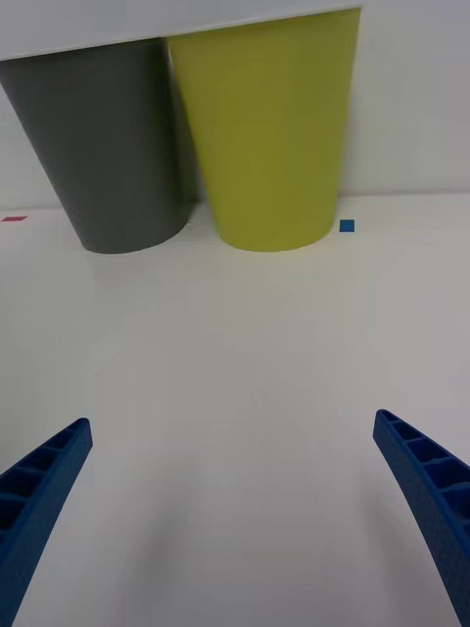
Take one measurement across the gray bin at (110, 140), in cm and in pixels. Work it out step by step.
True span ≈ 22.7 cm
Edge pixels: (80, 50), (118, 252)
Span in pixels = √((118 - 80)² + (252 - 50)²) = 206 px
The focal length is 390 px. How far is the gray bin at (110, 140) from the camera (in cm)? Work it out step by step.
Depth = focal length · true span / span in pixels = 390 · 22.7 / 206 = 43.0 cm
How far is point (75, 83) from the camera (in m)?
0.38
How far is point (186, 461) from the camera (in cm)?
25.7
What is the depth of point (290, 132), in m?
0.38
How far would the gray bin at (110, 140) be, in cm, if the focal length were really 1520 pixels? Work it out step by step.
Depth = focal length · true span / span in pixels = 1520 · 22.7 / 206 = 167.5 cm
